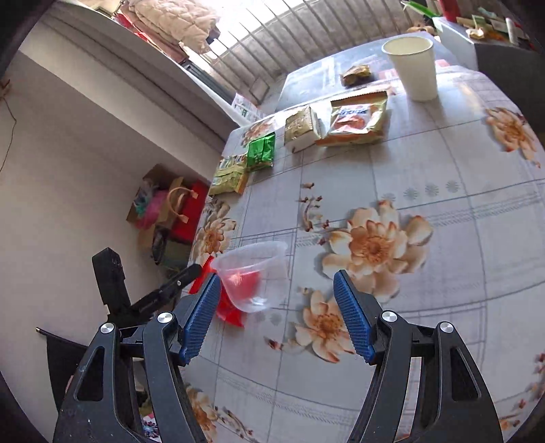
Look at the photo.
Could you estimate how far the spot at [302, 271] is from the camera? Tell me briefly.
Somewhere near 20.6 centimetres.
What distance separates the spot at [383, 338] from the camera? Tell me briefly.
6.4 centimetres.
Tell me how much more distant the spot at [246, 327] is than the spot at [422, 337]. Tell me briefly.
The spot at [246, 327] is 15.3 centimetres farther back.
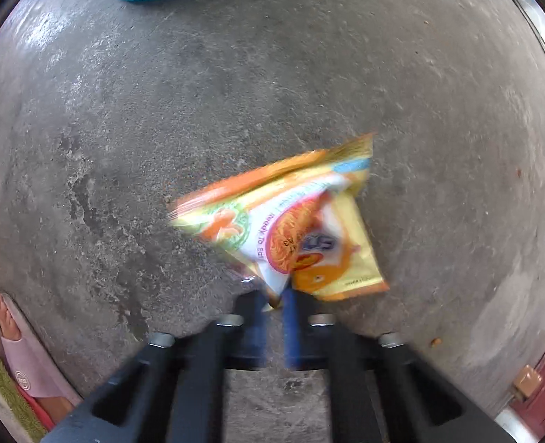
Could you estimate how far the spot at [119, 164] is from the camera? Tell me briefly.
Somewhere near 12.2 centimetres.
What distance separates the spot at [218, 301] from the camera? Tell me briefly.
13.7 centimetres.
